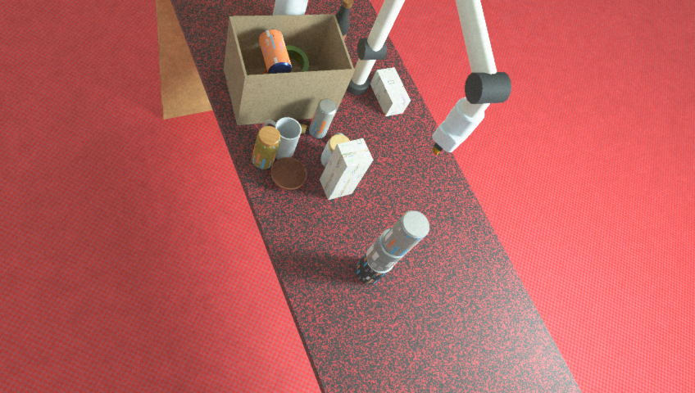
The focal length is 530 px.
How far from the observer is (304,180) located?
1.460 m

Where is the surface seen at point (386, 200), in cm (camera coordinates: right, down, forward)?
(11.4, 1.1, 154.3)

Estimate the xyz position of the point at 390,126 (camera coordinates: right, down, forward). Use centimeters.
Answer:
(13.6, -22.1, 166.6)

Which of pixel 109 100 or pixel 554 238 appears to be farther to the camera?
pixel 554 238

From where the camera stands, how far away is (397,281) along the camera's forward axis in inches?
56.65

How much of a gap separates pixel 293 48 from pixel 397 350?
2.892 feet

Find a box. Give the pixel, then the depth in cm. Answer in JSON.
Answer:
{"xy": [389, 92], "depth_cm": 163.3}

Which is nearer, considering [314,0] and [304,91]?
[304,91]

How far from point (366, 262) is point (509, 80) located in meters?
0.557

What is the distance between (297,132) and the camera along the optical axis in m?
1.465

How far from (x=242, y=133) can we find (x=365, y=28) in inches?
24.63

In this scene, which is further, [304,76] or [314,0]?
[314,0]

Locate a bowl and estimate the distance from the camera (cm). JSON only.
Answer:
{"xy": [288, 173], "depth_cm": 148.8}

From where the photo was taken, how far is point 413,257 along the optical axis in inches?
58.44

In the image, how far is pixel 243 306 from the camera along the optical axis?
2191 millimetres

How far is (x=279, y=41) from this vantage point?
4.708 feet

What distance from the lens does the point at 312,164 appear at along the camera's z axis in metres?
1.527

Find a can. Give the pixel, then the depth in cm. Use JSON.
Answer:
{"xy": [274, 51], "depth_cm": 141.5}

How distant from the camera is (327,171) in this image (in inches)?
56.81

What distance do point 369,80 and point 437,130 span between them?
576 millimetres

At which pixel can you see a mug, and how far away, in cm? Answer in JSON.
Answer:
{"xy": [287, 131], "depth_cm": 149.3}
